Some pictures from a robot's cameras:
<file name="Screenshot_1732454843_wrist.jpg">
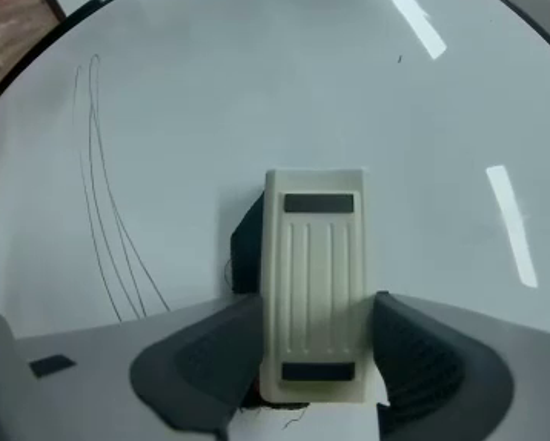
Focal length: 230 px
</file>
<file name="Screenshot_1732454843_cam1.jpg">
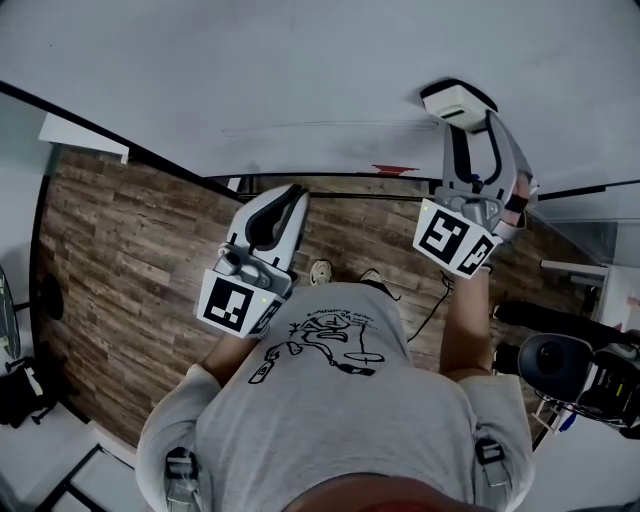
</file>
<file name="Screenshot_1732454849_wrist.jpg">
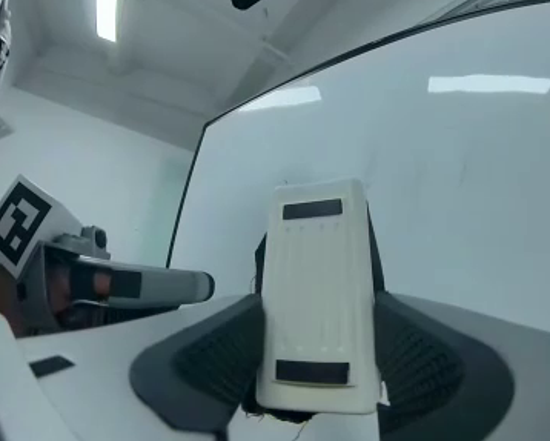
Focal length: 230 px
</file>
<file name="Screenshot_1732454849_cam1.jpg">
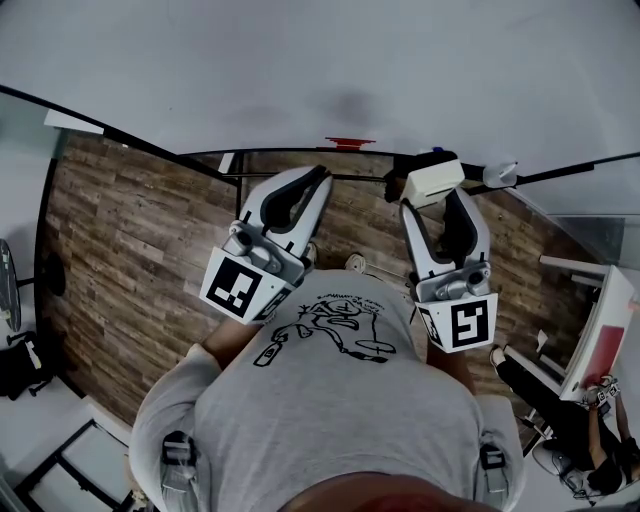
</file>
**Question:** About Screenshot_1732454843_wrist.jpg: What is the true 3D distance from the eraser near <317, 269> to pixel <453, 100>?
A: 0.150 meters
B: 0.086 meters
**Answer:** A

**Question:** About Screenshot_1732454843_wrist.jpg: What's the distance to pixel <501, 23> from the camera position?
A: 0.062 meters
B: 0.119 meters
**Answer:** B

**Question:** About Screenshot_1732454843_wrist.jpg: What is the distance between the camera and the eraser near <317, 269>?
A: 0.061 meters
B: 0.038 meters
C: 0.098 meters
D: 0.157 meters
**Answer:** C

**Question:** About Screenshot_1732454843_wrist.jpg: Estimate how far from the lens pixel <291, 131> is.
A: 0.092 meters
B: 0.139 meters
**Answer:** B

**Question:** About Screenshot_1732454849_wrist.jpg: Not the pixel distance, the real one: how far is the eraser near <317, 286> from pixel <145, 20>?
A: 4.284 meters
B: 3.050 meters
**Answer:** B

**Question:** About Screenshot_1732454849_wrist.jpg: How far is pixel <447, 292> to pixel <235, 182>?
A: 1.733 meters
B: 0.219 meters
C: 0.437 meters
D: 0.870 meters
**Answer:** C

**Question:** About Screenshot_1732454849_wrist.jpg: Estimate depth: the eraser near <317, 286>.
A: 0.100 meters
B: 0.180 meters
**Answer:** A

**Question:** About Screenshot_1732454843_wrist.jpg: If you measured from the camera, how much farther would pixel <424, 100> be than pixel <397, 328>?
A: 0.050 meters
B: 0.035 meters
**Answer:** A

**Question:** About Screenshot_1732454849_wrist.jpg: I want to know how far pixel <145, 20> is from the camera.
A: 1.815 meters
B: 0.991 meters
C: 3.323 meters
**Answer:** A

